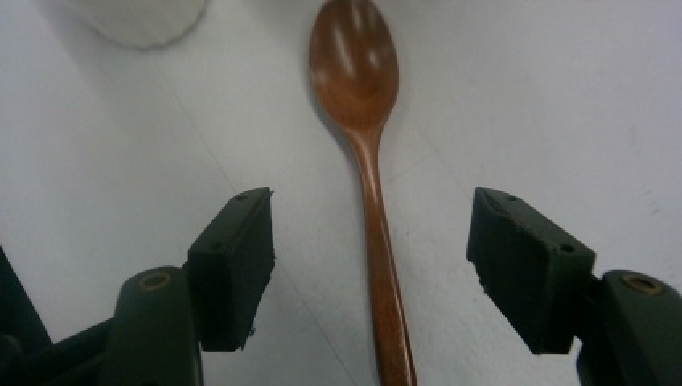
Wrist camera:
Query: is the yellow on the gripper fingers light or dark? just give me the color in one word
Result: Black
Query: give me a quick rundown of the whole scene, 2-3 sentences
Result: A glossy brown wooden spoon lies on a white surface, bowl end toward the top of the frame. Two dark gripper fingers are open on either side of its handle. Part of a pale object with a scalloped edge shows at the top left.
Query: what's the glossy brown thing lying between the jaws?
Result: A wooden spoon
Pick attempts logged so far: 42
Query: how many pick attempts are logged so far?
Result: 42 pick attempts
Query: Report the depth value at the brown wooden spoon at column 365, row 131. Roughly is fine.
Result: Approximately 16cm.
